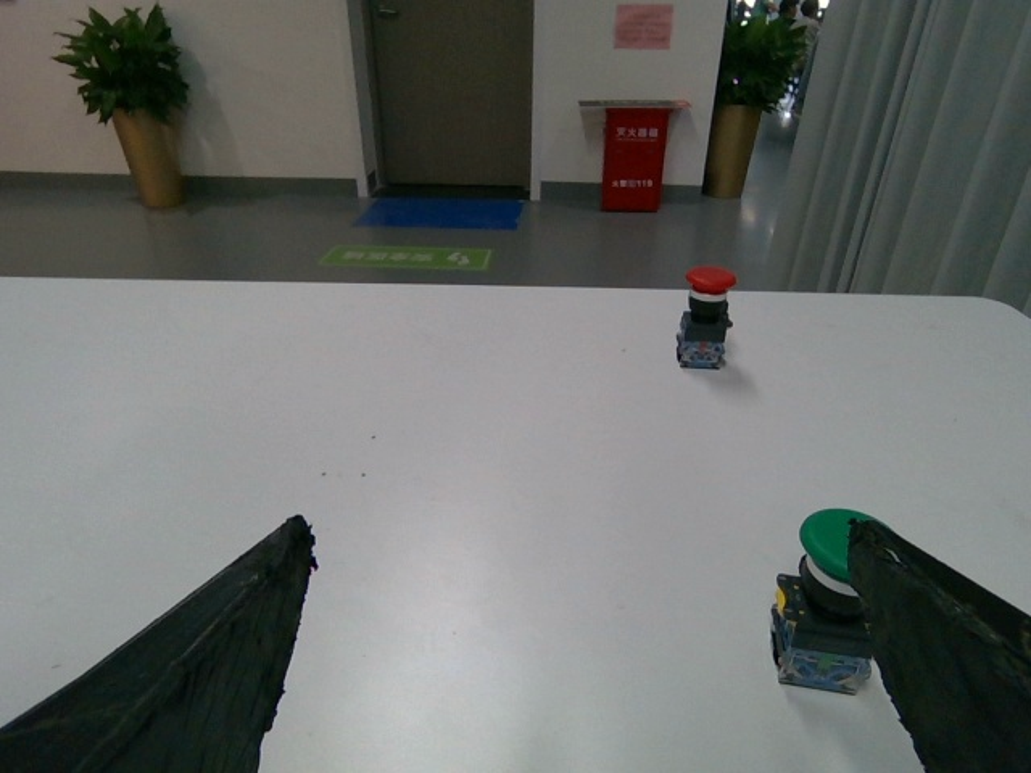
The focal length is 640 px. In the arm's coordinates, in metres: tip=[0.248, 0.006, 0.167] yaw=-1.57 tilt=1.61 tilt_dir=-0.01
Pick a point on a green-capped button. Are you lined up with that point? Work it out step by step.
Green-capped button: pixel (823, 601)
Where the gripper would land if lowered vertically: below the image
Gap right in the image ≈ 0.108 m
Gap up in the image ≈ 0.103 m
Image right, in the arm's axes = (cos(yaw), sin(yaw)) = (cos(-1.57), sin(-1.57)) = (0.001, -1.000)
Image up, in the arm's axes = (-sin(yaw), cos(yaw)) = (1.000, 0.001)
Move = gap right × image right + gap up × image up = 0.108 × (0.001, -1.000) + 0.103 × (1.000, 0.001) = (0.103, -0.108) m
Goal = tip + move = (0.248, 0.006) + (0.103, -0.108) = (0.351, -0.102) m
Length of the move = √(0.103² + (-0.108)²) = 0.149 m
Lined up (within 0.02 m)? 0.149 ≥ 0.02, so no
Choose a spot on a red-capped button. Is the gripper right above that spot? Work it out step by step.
Red-capped button: pixel (708, 316)
Where the gripper would land if lowered vertically: below the image
Gap right in the image ≈ 0.136 m
Gap up in the image ≈ 0.385 m
Image right, in the arm's axes = (cos(yaw), sin(yaw)) = (cos(-1.57), sin(-1.57)) = (0.001, -1.000)
Image up, in the arm's axes = (-sin(yaw), cos(yaw)) = (1.000, 0.001)
Move = gap right × image right + gap up × image up = 0.136 × (0.001, -1.000) + 0.385 × (1.000, 0.001) = (0.385, -0.136) m
Goal = tip + move = (0.248, 0.006) + (0.385, -0.136) = (0.633, -0.130) m
Length of the move = √(0.385² + (-0.136)²) = 0.408 m
Lined up (within 0.02 m)? 0.408 ≥ 0.02, so no
